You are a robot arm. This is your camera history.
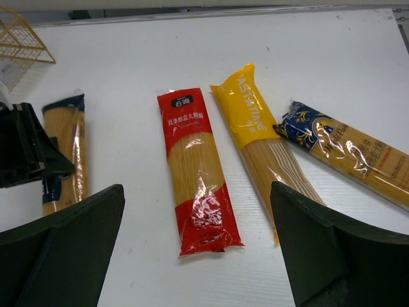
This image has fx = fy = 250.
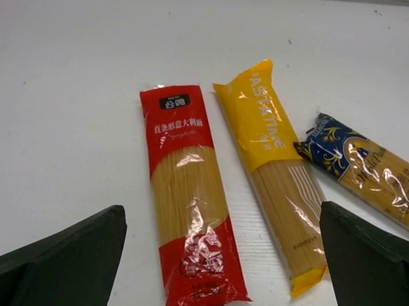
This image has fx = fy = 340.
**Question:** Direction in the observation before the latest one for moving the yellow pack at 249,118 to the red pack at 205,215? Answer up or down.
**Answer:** down

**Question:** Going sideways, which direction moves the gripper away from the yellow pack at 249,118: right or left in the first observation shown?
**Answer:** left

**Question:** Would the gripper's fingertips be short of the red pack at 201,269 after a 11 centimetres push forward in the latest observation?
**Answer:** no

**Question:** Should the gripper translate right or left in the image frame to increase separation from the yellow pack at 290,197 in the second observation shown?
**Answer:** left

